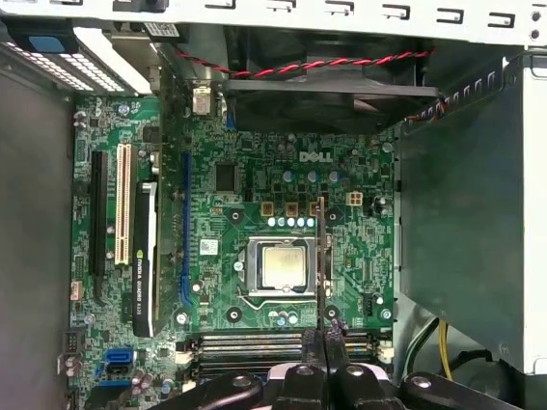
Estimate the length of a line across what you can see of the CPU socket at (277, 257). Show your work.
True span ≈ 4.5 cm
Endpoints: (277, 236), (277, 296)
Span in pixels = 296 - 236 = 60 px
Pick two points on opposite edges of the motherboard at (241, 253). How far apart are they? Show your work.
True span ≈ 24.4 cm
Endpoints: (72, 242), (392, 264)
Span in pixels = √((392 - 72)² + (264 - 242)²) = 321 px
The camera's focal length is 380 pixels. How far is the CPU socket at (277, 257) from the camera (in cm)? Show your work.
Depth = focal length × true span / span in pixels = 380 × 4.5 / 60 = 28.5 cm
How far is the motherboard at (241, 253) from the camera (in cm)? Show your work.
Depth = focal length × true span / span in pixels = 380 × 24.4 / 321 = 28.9 cm
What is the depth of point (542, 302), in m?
0.165
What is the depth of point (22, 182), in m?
0.230
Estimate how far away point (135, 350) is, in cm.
28.2
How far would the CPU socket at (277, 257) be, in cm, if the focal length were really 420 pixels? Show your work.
Depth = focal length × true span / span in pixels = 420 × 4.5 / 60 = 31.5 cm
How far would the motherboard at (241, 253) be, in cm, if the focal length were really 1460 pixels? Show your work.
Depth = focal length × true span / span in pixels = 1460 × 24.4 / 321 = 111.0 cm
